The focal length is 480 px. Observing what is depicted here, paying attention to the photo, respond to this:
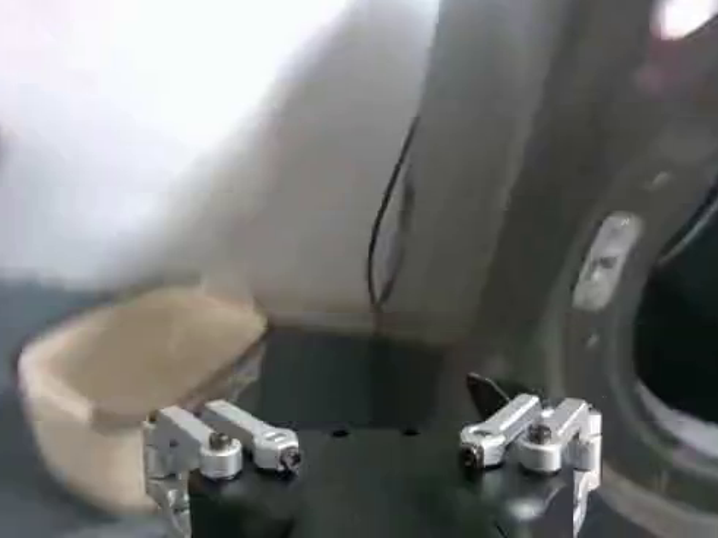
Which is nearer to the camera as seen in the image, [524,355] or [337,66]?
[524,355]

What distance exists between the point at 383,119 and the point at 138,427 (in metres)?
0.91

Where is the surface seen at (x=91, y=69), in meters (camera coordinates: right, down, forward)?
(-0.633, -0.472, 1.123)

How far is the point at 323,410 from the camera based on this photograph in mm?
1033

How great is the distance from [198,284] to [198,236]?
1.171 ft

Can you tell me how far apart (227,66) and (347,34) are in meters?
0.29

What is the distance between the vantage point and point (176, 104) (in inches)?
46.06

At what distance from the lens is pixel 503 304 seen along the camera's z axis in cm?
45.2

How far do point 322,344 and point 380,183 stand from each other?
45.4 centimetres

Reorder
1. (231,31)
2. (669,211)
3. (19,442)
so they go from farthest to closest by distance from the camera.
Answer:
(231,31) > (19,442) > (669,211)

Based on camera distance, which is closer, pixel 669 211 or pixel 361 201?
pixel 669 211

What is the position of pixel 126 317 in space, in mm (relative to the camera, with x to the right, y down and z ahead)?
(-423, 89, 862)

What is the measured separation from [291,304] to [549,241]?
41.00 inches

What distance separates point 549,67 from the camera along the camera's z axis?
15.74 inches

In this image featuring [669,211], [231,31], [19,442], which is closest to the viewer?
[669,211]

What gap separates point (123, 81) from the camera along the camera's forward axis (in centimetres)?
113.9

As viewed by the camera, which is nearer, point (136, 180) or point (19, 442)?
point (19, 442)

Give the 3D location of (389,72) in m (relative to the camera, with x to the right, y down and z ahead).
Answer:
(0.074, -0.479, 1.184)

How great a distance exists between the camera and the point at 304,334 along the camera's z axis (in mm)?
1327

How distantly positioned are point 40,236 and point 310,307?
75.3cm

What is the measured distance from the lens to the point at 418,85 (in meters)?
1.20

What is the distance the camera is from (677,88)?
346 millimetres

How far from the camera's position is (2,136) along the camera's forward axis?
1162 mm
